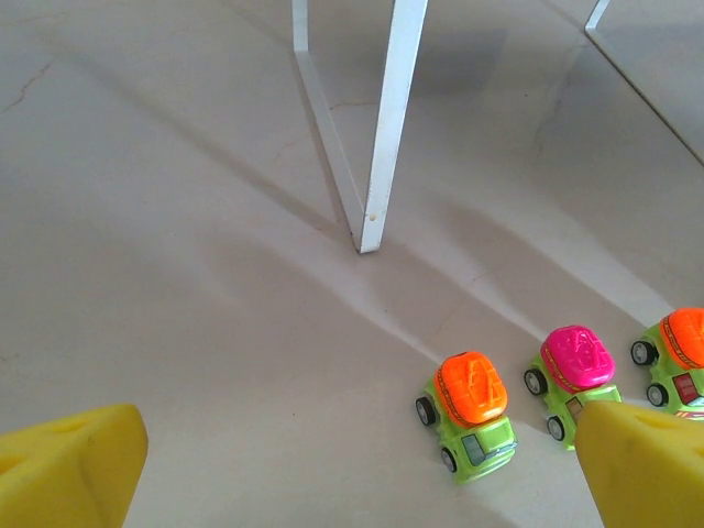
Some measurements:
**Question:** how far away is the white shelf leg at [386, 121] from the magenta-topped car at [574, 373]
**Answer:** About 13.8 cm

**Question:** How wide is the orange-topped car at [471, 413] from the gripper's point of view?
**Answer:** About 3.8 cm

